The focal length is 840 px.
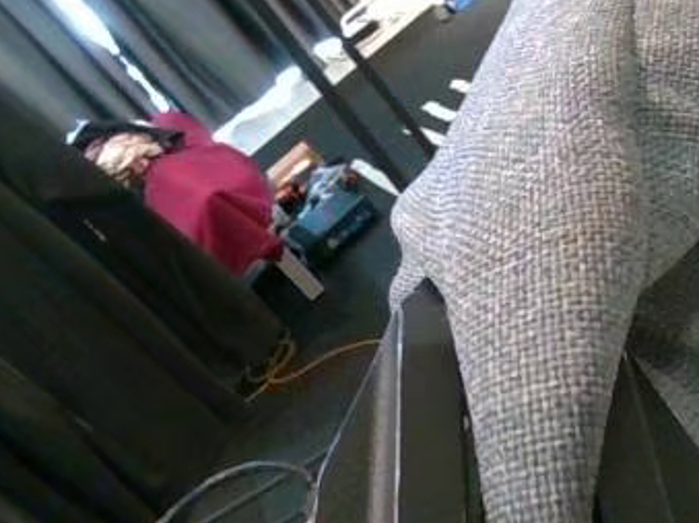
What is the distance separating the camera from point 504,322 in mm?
76

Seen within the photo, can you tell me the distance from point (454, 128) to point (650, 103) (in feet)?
0.080

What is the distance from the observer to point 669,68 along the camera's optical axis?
0.098 m

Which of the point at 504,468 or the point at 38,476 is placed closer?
the point at 504,468

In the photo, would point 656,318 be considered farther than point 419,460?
Yes

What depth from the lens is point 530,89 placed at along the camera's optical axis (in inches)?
3.84

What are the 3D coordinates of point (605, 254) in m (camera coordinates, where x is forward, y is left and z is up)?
(0.077, -0.024, 0.001)

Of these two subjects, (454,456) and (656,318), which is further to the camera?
(656,318)

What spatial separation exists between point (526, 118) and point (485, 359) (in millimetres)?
32

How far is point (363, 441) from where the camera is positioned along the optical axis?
7.3 cm

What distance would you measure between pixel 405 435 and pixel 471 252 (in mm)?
21

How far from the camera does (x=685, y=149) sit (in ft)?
0.310

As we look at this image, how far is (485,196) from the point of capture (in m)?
0.088

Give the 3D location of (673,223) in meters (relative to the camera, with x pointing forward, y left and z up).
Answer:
(0.092, -0.037, 0.004)

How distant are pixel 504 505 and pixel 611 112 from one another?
0.046 meters

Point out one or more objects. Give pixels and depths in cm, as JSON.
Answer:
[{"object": "grey fabric", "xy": [629, 237], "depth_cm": 7.9}]

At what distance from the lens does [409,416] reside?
0.239 ft

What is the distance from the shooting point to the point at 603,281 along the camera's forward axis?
0.246 ft
